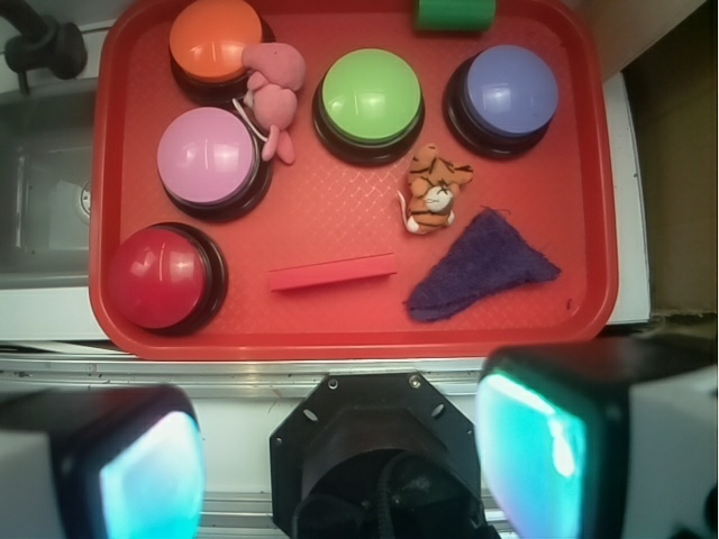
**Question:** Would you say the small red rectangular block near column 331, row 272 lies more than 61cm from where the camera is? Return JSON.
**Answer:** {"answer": false}

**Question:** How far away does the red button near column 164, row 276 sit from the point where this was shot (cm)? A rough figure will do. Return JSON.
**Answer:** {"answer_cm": 25}

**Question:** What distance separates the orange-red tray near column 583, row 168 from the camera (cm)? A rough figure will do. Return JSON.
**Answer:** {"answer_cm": 30}

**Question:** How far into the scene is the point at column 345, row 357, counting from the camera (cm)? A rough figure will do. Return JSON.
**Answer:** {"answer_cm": 27}

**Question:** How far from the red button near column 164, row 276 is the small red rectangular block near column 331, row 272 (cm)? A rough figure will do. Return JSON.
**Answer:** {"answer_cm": 11}

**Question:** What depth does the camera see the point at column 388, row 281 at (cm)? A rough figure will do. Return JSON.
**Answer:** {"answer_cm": 29}

